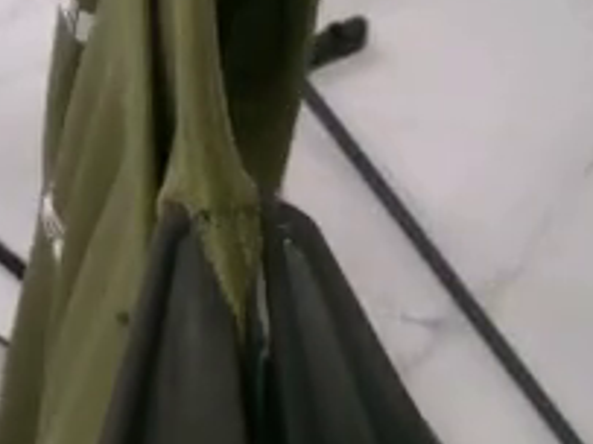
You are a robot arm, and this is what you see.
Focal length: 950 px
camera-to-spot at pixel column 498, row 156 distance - 1.31 m
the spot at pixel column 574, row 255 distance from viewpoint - 1.26 m
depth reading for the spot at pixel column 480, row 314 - 1.18 m
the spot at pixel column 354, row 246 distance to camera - 1.19 m
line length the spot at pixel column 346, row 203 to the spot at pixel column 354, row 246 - 0.06 m
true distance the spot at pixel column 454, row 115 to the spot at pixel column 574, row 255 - 0.24 m
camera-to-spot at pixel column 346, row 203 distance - 1.22 m
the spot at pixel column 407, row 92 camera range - 1.33 m
